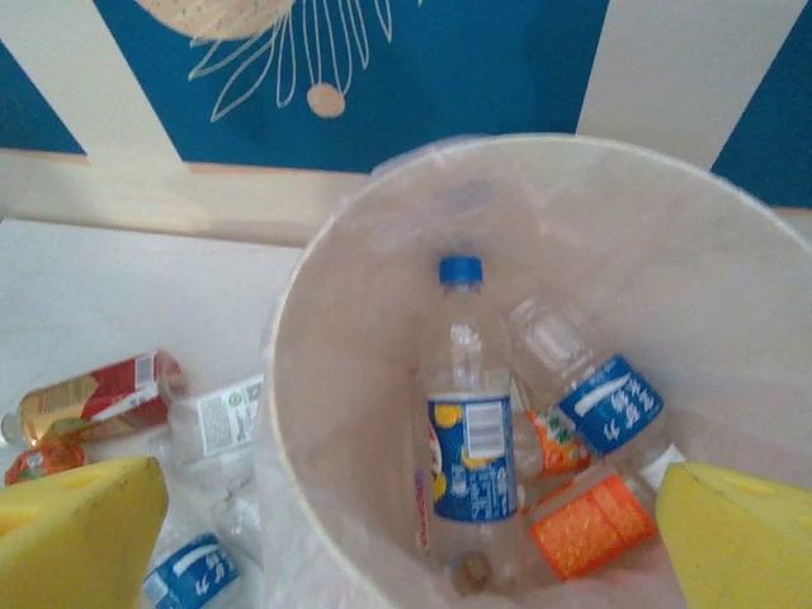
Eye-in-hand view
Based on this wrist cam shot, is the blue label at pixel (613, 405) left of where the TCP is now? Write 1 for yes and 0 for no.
0
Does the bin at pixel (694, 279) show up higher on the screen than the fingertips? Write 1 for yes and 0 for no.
1.
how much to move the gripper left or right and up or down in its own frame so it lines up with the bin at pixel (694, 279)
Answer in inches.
The sideways and vertical offset from the gripper's axis to the bin at pixel (694, 279) is 6.7 inches right and 1.8 inches down.
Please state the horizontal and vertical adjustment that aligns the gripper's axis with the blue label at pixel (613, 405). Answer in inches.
The sideways and vertical offset from the gripper's axis to the blue label at pixel (613, 405) is 5.3 inches right and 5.2 inches down.
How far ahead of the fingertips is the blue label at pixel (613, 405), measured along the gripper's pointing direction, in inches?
About 7.6 inches along the axis.
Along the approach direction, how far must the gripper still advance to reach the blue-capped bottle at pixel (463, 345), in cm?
That'd be 22.0 centimeters.
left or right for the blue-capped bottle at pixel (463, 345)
Confirmed: right.
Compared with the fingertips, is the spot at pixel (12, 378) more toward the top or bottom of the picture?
The spot at pixel (12, 378) is nearer the top of the picture than the fingertips.
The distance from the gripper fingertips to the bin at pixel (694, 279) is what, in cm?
I'd put it at 26.7 centimeters.
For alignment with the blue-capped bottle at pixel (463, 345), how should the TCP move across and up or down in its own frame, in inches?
The gripper should go 1.5 inches right and 4.1 inches down.
